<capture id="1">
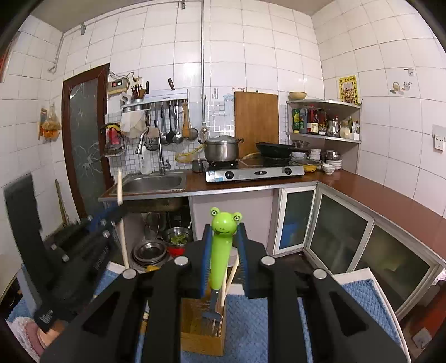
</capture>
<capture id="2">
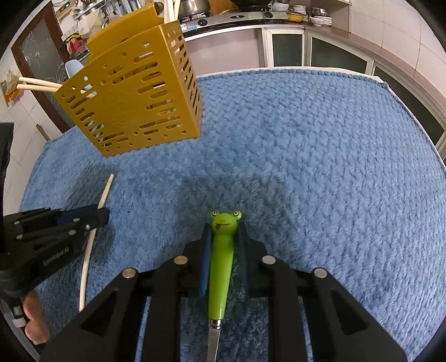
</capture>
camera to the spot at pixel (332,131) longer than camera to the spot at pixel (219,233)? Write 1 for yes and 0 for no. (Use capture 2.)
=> 1
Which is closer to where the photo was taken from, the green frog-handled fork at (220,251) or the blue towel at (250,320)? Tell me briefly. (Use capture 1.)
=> The green frog-handled fork is the nearer one.
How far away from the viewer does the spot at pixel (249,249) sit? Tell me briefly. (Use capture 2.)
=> The camera is 0.09 meters from the spot at pixel (249,249).
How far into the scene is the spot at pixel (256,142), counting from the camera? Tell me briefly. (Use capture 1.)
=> About 1.53 meters from the camera.
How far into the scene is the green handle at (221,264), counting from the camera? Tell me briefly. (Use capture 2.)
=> Somewhere near 0.11 meters.
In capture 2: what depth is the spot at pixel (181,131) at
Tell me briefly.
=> Its depth is about 0.18 meters.
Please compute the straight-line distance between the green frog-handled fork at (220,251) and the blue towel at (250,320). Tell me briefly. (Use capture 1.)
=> Roughly 0.30 meters in a straight line.
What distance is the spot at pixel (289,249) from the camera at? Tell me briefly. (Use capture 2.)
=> The depth is 0.11 meters.
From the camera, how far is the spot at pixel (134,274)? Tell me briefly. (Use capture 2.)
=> About 0.06 meters from the camera.
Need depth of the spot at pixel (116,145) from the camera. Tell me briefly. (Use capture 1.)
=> The depth is 1.25 meters.
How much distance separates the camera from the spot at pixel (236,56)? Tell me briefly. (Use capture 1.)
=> I'd say 1.28 meters.
